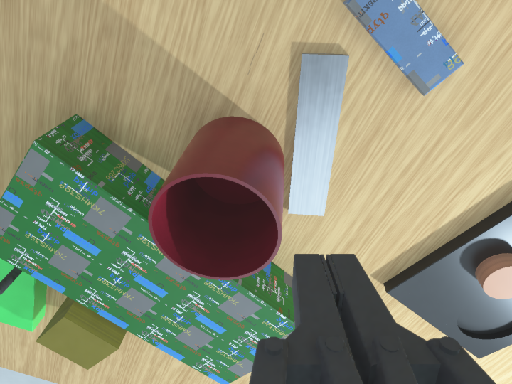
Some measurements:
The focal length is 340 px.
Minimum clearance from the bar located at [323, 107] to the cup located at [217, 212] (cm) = 0.5 centimeters
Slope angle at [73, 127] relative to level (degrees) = 90 degrees
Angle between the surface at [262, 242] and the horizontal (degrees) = 90 degrees
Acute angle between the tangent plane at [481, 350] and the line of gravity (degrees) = 90 degrees
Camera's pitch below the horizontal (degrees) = 57 degrees
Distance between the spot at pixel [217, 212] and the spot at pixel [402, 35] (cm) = 14.7 centimeters
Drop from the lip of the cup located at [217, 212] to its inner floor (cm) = 6.9 centimeters
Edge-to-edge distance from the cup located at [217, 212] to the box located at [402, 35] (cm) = 7.6 centimeters
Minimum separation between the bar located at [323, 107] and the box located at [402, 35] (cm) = 1.4 centimeters
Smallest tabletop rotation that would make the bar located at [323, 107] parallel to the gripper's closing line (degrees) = 89 degrees
